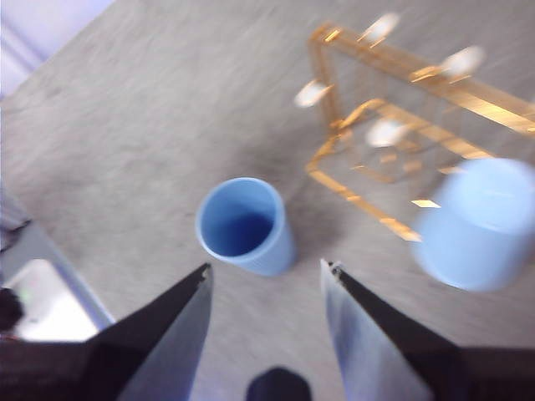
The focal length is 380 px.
Input: What lateral direction should the gripper take to approach the rack near (394, 133)?
A. right B. left
Output: A. right
Input: What horizontal direction in the frame should the upright cup near (243, 225) be shifted so that it lines up with the gripper?
A. left B. right
Output: B. right
Input: Toward the upright cup near (243, 225) in the image: is the rack near (394, 133) moved up or down?
A. up B. down
Output: B. down
